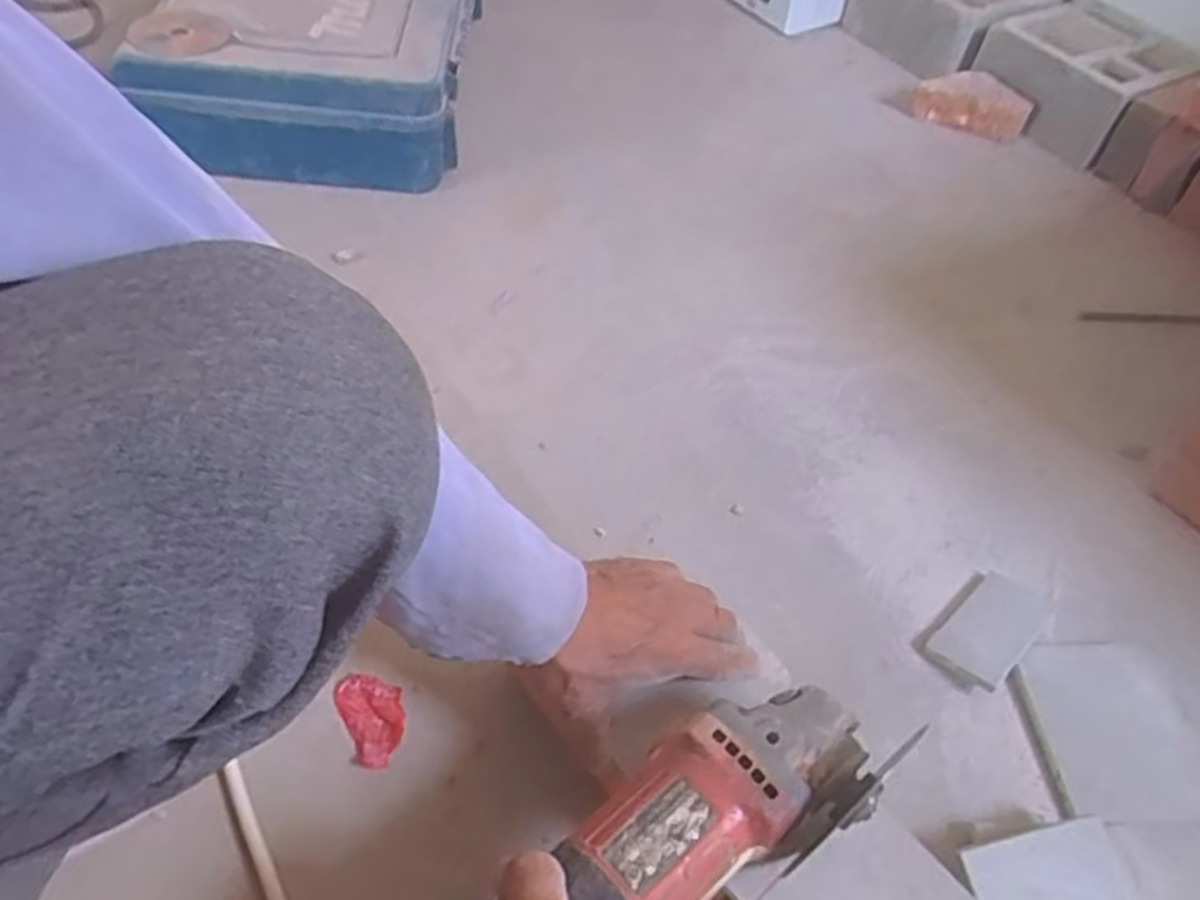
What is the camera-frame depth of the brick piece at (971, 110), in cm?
117.4
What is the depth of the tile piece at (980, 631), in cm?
61.8
